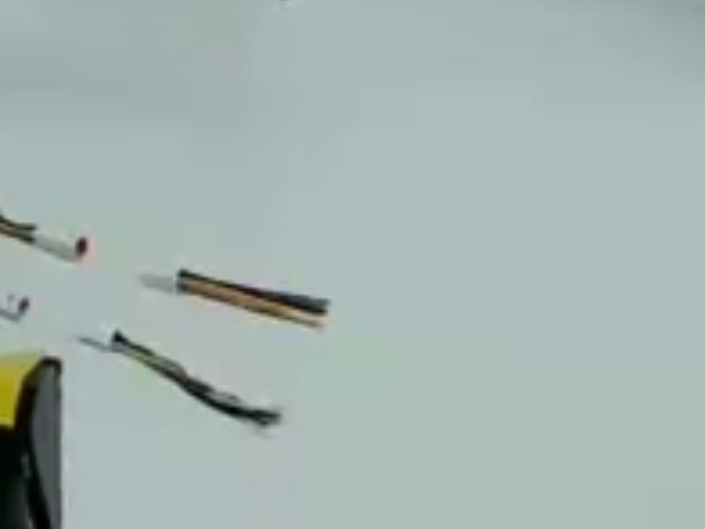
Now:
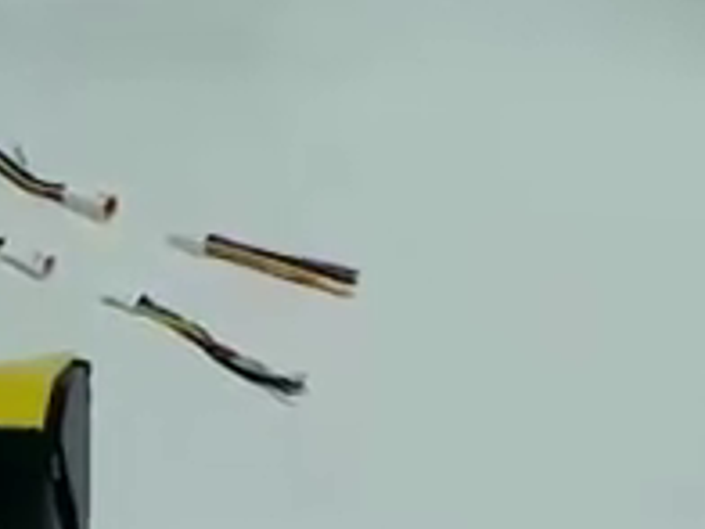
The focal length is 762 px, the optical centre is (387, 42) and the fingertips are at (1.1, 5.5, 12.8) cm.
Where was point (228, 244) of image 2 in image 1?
[199, 279]
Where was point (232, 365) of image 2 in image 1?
[207, 399]
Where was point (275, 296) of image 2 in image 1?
[248, 330]
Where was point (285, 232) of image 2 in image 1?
[254, 267]
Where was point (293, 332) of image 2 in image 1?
[268, 365]
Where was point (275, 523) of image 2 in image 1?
out of view
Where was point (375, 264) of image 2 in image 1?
[347, 290]
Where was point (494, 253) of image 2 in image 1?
[466, 278]
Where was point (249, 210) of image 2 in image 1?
[221, 245]
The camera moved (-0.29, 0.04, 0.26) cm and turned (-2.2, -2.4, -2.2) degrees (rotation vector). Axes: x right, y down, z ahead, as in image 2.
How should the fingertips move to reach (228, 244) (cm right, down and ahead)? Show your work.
In image 1: (199, 279)
Lens distortion: too large to triangulate
Depth by eye ≈ 32.2 cm
Right of the camera ≈ -7.0 cm
Down from the camera ≈ 8.9 cm
Offset = (right, down, depth) − fingertips = (-7.0, 8.9, 32.2) − (1.1, 5.5, 12.8) = (-8.1, 3.4, 19.4) cm
Is that point where the fingertips would close? no
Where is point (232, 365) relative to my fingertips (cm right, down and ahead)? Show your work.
In image 1: (207, 399)
Lens distortion: too large to triangulate
Depth by eye ≈ 25.9 cm
Right of the camera ≈ -5.7 cm
Down from the camera ≈ 11.9 cm
Offset = (right, down, depth) − fingertips = (-5.7, 11.9, 25.9) − (1.1, 5.5, 12.8) = (-6.8, 6.4, 13.1) cm
Is that point where the fingertips would close? no
